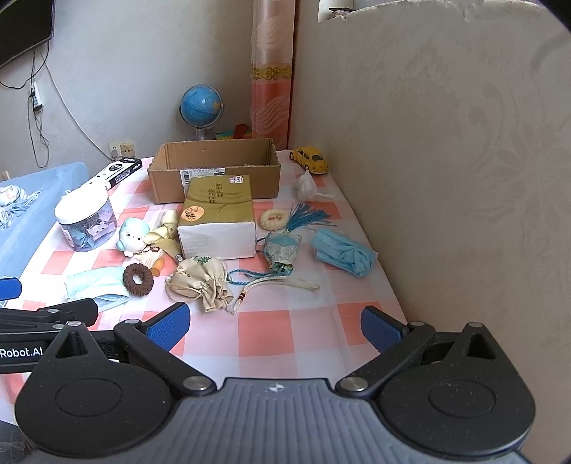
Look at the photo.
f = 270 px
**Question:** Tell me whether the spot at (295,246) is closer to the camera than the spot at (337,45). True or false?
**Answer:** True

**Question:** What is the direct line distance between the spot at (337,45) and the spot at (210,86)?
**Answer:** Just about 37.7 inches.

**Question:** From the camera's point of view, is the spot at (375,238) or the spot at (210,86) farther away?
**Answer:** Farther: the spot at (210,86)

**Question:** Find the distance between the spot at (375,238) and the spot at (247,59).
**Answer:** About 47.8 inches apart.

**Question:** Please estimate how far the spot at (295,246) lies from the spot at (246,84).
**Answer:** ~47.5 inches

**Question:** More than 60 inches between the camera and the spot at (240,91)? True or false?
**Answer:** False

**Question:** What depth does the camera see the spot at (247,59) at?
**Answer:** 43.5 inches.

